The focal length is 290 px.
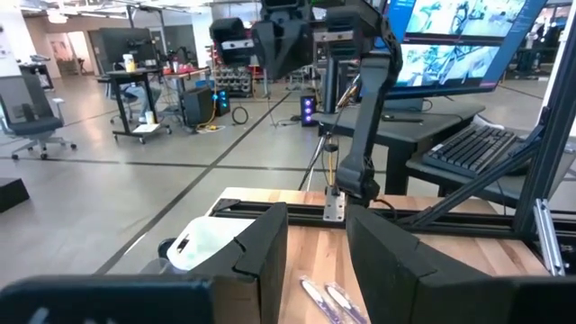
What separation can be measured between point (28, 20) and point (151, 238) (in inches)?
190.02

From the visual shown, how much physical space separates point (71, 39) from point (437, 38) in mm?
5808

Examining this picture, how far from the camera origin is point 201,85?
15.644ft

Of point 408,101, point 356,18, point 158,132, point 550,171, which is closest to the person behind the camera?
point 356,18

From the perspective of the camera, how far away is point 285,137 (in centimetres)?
397.4

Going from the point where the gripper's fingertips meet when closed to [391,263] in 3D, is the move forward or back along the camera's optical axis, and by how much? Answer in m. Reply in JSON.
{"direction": "back", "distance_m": 0.041}

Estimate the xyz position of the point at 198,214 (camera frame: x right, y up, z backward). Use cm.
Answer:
(-73.5, -39.8, -232.2)

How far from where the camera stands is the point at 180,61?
492.2 cm

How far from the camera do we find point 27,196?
2668mm

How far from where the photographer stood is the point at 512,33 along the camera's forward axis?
1031 millimetres

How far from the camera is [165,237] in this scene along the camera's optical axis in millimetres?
2070

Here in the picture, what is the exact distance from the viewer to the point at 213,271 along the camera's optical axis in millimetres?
60

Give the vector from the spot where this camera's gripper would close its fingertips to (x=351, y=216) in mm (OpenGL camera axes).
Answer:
(10, 2, 12)

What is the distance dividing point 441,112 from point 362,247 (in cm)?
120.9

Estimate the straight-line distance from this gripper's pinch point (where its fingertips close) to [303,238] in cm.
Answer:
59.2

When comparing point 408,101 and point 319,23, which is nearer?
point 319,23

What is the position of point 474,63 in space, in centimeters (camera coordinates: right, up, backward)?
(66.8, 36.7, -104.7)

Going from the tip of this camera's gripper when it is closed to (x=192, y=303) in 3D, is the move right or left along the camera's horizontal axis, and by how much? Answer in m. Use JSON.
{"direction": "left", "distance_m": 0.022}

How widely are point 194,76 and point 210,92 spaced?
62.3 centimetres

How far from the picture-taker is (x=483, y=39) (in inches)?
38.90

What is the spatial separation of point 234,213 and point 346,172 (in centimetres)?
31.6

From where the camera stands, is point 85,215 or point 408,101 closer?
point 408,101

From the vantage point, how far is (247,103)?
5.683 meters

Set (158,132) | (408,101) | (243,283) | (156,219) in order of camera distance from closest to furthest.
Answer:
1. (243,283)
2. (408,101)
3. (156,219)
4. (158,132)

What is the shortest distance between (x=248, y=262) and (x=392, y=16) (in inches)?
35.23

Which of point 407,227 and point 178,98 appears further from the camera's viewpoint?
point 178,98

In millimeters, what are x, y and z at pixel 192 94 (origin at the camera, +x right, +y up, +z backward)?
(-1432, 1016, -4232)
